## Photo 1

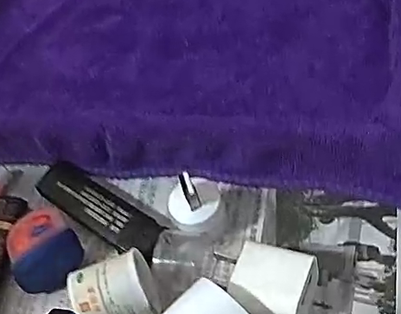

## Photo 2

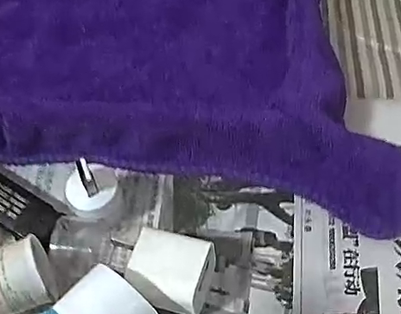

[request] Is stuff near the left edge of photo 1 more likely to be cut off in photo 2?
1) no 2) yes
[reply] 2
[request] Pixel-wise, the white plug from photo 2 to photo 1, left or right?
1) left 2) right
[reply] 2
